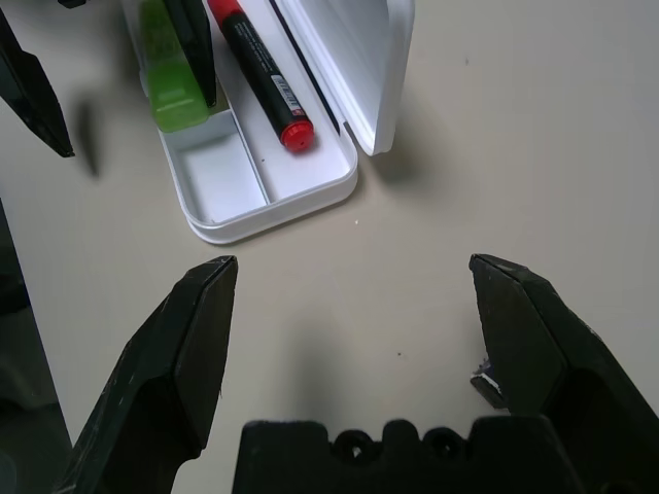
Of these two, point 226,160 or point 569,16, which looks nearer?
point 226,160

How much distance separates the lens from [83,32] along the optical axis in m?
0.249

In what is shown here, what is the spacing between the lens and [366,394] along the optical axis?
166 millimetres

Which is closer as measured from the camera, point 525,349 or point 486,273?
point 525,349

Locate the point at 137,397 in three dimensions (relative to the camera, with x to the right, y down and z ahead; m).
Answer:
(-0.033, 0.027, 0.070)

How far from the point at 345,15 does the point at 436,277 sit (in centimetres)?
12.0

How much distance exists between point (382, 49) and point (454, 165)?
0.281 feet

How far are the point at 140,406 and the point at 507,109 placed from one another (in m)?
0.223

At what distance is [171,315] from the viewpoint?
0.088 m

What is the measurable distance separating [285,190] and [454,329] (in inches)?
4.02

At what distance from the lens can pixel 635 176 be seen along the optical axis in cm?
19.9

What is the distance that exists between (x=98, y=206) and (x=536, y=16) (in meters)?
0.274

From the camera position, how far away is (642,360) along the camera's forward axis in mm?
166

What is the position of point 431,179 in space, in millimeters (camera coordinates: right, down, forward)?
(55, -34, 205)

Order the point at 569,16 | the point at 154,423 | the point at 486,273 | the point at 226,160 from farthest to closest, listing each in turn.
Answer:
1. the point at 569,16
2. the point at 226,160
3. the point at 486,273
4. the point at 154,423

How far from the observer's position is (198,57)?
18.7 centimetres

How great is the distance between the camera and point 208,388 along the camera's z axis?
0.093 m

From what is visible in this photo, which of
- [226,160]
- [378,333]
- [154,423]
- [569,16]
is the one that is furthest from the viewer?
[569,16]

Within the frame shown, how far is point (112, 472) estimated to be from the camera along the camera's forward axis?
0.062m

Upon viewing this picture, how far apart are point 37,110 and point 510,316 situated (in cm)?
20.9

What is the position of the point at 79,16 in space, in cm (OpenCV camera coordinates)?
(-15.5, -14.5, 25.4)

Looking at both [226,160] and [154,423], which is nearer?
[154,423]

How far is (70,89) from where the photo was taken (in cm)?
23.1
